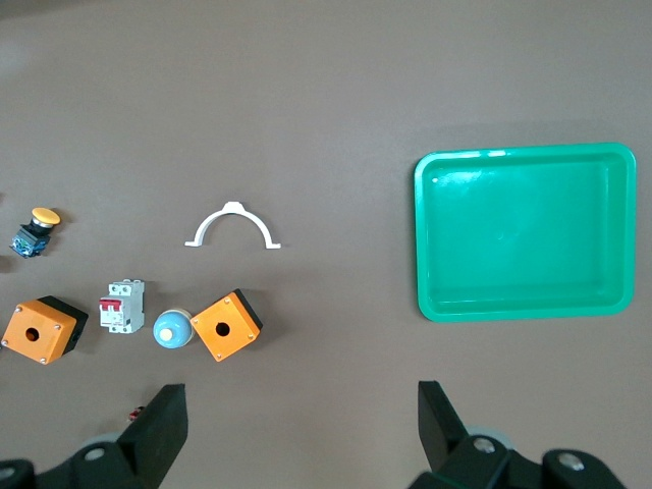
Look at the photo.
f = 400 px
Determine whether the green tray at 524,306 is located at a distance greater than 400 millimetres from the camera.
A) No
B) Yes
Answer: B)
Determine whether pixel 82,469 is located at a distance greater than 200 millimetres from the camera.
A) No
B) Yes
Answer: A)
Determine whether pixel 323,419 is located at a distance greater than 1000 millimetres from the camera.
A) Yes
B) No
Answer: B)
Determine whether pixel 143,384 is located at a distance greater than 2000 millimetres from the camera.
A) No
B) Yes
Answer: A)
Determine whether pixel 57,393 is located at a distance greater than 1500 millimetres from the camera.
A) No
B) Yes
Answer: A)
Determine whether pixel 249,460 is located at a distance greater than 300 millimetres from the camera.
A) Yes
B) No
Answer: A)
